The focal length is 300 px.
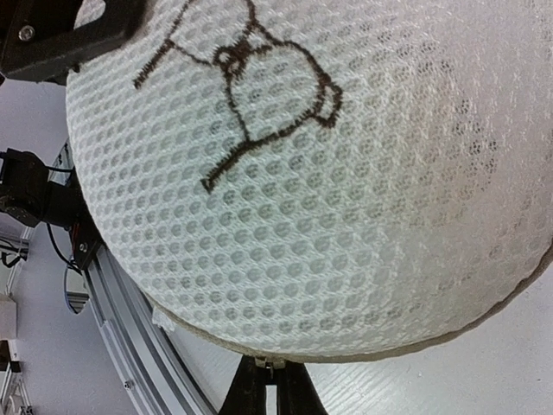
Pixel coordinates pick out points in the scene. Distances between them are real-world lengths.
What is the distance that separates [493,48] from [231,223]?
7.5 centimetres

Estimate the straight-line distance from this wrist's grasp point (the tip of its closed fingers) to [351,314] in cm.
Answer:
4.4

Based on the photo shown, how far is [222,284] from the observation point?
75 mm

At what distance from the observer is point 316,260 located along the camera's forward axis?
0.07 m

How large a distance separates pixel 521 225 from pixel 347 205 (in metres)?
0.04

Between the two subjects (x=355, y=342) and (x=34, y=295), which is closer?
(x=355, y=342)

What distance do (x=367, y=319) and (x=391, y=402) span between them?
161 mm

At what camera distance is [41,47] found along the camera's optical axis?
0.08 meters

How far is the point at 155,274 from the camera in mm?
80

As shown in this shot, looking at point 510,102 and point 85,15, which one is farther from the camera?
point 85,15

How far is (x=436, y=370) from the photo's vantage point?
0.517 feet

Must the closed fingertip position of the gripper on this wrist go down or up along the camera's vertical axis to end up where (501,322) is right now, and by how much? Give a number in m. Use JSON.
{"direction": "down", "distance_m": 0.024}

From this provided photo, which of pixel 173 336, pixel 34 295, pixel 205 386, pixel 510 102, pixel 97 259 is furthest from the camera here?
pixel 34 295

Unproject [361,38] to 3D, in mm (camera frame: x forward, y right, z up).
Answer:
(54, 19, 36)

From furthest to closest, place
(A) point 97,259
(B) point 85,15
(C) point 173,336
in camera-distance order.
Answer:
(A) point 97,259 → (C) point 173,336 → (B) point 85,15

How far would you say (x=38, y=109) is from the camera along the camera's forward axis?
0.42 meters

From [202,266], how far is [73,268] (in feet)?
1.39

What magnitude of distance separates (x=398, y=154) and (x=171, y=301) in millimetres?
71

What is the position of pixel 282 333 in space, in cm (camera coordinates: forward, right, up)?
(7.1, 0.3, -3.1)

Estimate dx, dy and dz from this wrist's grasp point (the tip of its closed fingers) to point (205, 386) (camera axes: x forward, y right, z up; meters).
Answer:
(0.143, -0.061, -0.113)

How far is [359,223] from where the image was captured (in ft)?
0.20

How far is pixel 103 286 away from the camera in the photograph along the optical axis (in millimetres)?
332

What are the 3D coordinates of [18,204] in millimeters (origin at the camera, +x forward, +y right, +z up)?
(283, -319, 5)

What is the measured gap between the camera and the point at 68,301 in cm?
36.9

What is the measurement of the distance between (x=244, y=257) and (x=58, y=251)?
1.557 ft

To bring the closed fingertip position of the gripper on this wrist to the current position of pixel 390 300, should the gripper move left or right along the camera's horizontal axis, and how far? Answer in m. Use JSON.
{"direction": "right", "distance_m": 0.026}
